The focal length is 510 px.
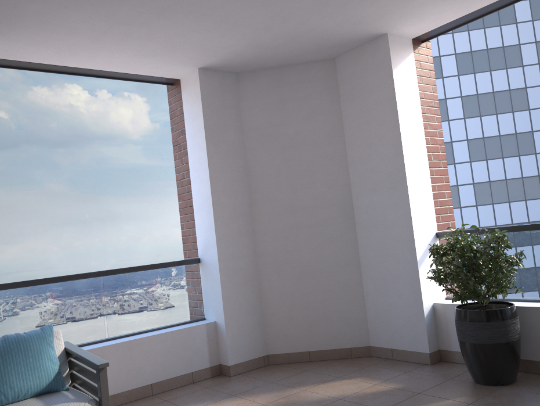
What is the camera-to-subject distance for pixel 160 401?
4.20 m

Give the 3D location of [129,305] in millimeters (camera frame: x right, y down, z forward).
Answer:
(-1251, 906, 4554)

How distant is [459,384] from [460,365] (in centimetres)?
53

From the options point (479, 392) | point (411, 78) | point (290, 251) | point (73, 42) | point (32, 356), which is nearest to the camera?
point (32, 356)

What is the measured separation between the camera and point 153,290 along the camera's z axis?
4717 mm

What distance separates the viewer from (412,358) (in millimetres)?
4518

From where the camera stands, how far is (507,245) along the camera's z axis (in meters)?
3.72

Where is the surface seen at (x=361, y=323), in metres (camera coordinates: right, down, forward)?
(0.87, 1.15, 4.91)

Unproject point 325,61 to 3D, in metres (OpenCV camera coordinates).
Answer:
(0.54, -1.40, 5.08)

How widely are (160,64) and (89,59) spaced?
63 cm

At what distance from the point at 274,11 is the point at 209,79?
50.4 inches

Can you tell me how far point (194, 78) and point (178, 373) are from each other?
8.99ft

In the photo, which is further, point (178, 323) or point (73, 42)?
point (178, 323)

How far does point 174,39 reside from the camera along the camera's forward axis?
417cm

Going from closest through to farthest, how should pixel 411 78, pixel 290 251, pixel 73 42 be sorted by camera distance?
pixel 73 42 → pixel 411 78 → pixel 290 251

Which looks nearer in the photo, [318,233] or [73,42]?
[73,42]

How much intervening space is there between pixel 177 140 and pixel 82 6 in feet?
6.51

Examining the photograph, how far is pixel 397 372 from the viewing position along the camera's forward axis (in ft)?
14.0

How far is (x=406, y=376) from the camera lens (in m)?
4.15

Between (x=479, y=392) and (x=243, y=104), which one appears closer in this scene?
(x=479, y=392)

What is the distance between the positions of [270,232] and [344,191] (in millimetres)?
824

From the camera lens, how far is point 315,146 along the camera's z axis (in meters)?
5.04

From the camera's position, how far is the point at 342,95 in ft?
16.5
